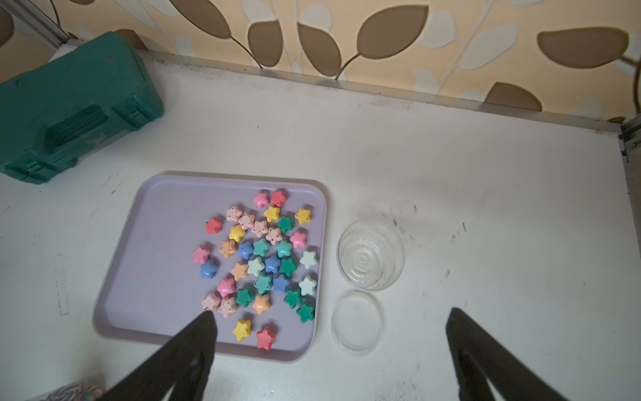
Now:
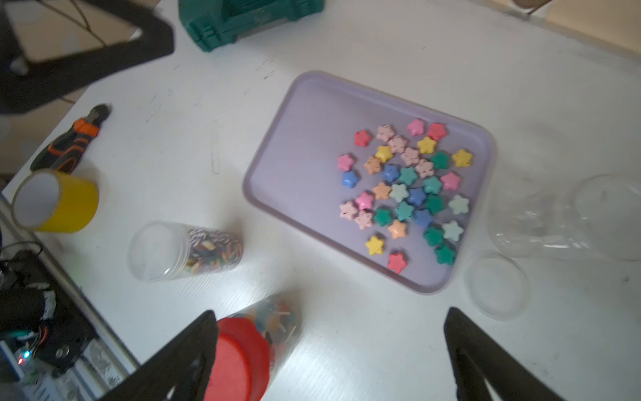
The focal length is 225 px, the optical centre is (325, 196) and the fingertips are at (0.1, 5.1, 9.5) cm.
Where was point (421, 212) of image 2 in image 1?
[277, 279]
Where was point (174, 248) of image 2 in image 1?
out of view
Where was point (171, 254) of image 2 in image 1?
out of view
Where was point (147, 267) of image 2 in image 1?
out of view
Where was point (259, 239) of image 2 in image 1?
[121, 372]
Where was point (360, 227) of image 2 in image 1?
[224, 316]
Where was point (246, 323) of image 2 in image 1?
out of view
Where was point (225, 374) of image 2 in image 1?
out of view
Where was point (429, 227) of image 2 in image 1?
[286, 291]
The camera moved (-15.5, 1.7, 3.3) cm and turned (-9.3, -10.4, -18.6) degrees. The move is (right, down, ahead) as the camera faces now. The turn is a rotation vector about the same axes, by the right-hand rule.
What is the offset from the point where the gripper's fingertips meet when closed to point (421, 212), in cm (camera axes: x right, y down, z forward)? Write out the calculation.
Same point in image 1: (277, 279)
Lens distortion: small
With the camera's turn undone = (277, 279) rotated by (9.3, 10.4, 18.6) degrees = (302, 227)
Shift in x = 302 − 421 = -119 px
Pixels from centre = 302 − 325 = -23 px
Depth = (focal length × move right − pixels from centre × move ahead) / shift = (225 × (-15.5) − (-23) × 3.3) / (-119) = (-3487.5 − (-75.9)) / (-119) = -3411.6 / (-119) = 28.7 cm
Right of the camera = (x − centre x) × depth / focal length = (421 − 325) × 28.7 / 225 = 12.2 cm
Down from the camera = (y − centre y) × depth / focal length = (212 − 196) × 28.7 / 225 = 2.0 cm
Offset = (right, down, depth) − fingertips = (12.2, 2.0, 28.7) − (0.1, 5.1, 9.5) = (12.1, -3.1, 19.2) cm
Would closing now pinch that exact spot? no
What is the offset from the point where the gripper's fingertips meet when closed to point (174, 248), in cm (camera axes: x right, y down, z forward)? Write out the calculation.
Same point in image 1: out of view, so can't triangulate
Depth by eye ≈ 21.8 cm
Right of the camera ≈ -14.7 cm
Down from the camera ≈ 4.7 cm
Offset = (right, down, depth) − fingertips = (-14.7, 4.7, 21.8) − (0.1, 5.1, 9.5) = (-14.8, -0.4, 12.3) cm
Would closing now pinch that exact spot? no
